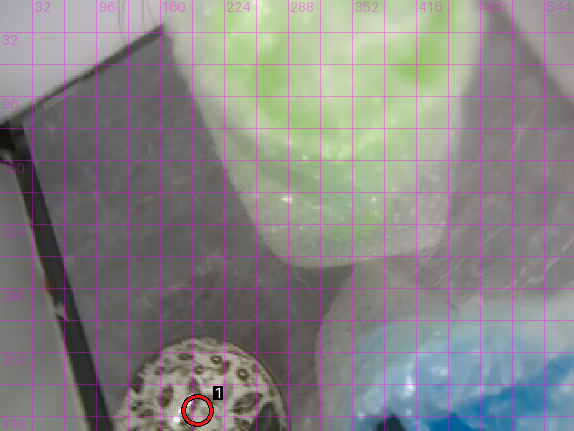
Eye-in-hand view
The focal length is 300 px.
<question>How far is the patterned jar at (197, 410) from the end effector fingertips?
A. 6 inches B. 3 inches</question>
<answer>A. 6 inches</answer>
